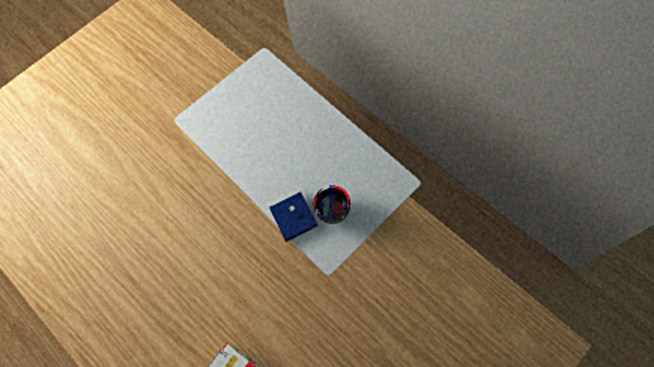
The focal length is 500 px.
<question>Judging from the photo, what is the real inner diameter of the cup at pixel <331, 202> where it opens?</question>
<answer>5.2 cm</answer>
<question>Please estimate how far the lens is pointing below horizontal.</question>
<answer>68 degrees</answer>
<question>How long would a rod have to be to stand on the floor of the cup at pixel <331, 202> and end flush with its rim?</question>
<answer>4.2 cm</answer>
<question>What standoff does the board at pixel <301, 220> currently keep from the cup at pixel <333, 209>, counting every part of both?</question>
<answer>0.8 cm</answer>
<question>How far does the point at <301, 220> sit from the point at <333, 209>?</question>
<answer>5.7 cm</answer>
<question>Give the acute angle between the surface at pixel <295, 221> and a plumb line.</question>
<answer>87 degrees</answer>
